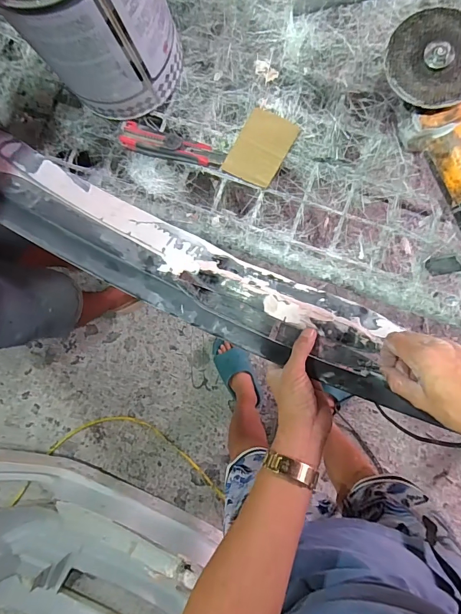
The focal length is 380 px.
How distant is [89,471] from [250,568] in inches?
45.10

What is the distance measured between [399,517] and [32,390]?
4.066 feet

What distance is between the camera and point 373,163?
496mm

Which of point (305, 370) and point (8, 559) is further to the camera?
point (8, 559)

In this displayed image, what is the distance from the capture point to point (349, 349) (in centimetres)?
45.5

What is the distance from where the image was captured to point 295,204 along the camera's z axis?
20.13 inches

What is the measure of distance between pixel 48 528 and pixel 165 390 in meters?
0.570

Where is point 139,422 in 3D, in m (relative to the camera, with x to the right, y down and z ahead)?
(-0.315, 0.399, 1.329)

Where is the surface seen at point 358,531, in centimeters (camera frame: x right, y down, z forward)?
(17.1, 30.2, 51.5)

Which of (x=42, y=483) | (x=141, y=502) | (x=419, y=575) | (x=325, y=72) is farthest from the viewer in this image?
(x=42, y=483)

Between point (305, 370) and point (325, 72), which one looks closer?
point (305, 370)

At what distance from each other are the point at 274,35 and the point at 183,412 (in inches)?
43.49

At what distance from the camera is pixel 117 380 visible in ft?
4.364

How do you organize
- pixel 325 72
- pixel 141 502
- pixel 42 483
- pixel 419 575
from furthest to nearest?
1. pixel 42 483
2. pixel 141 502
3. pixel 325 72
4. pixel 419 575

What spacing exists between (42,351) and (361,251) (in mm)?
1215

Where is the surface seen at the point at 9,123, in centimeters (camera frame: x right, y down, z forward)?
(-32.0, -26.6, 55.6)

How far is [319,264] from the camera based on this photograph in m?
0.498

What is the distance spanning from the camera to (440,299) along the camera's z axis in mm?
475

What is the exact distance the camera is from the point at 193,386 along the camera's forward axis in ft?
4.277

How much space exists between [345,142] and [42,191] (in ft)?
1.307

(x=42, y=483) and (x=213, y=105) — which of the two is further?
(x=42, y=483)

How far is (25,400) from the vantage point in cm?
136.9

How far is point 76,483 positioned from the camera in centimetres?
119.8
